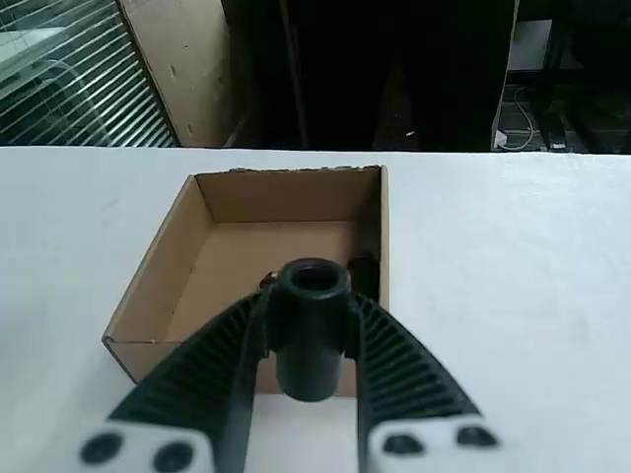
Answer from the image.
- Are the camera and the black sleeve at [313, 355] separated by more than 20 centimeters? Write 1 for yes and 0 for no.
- 0
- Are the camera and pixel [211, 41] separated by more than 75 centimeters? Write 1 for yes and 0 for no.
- 1
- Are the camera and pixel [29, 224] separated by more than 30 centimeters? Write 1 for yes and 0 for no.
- 1
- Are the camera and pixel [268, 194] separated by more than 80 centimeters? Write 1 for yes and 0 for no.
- 0
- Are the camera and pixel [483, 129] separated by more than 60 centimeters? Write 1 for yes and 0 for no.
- 1
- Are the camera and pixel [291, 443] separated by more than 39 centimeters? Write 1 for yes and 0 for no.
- 0
